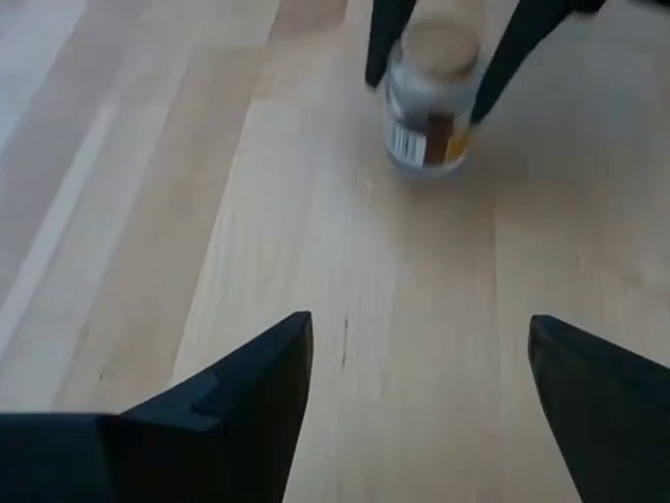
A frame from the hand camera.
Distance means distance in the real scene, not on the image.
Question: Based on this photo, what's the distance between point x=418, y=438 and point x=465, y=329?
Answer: 2.0 inches

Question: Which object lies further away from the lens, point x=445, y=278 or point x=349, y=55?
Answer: point x=349, y=55

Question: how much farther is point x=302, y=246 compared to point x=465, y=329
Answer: 1.2 inches

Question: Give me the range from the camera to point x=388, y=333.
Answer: 7.8 inches

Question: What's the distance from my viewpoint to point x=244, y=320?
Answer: 8.2 inches

